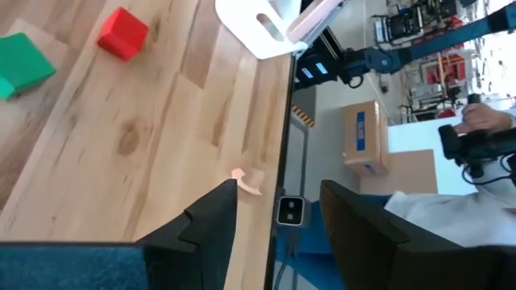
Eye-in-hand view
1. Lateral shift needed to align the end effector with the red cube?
left: 13.3 cm
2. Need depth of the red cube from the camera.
approximately 23.5 cm
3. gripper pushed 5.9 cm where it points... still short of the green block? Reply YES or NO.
YES
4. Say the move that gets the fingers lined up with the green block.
left: 17.0 cm / up: 4.6 cm
